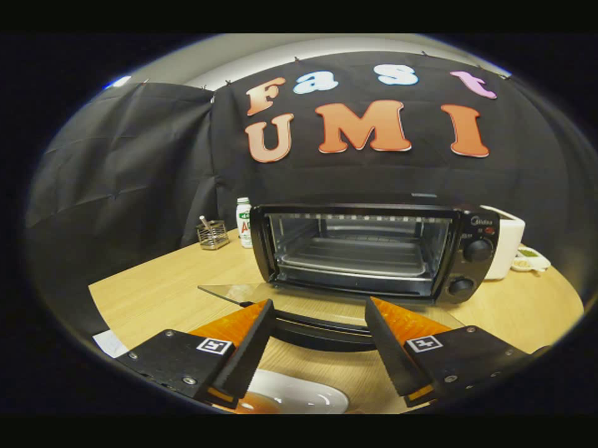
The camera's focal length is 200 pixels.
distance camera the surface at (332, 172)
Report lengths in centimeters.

81.4 cm

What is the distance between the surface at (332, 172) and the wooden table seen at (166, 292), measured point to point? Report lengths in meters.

0.756 m

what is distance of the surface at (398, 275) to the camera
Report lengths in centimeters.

25.7 cm

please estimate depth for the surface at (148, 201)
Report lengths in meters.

0.833 m

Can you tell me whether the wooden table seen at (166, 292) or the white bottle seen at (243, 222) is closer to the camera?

The wooden table

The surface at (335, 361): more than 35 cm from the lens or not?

Nope

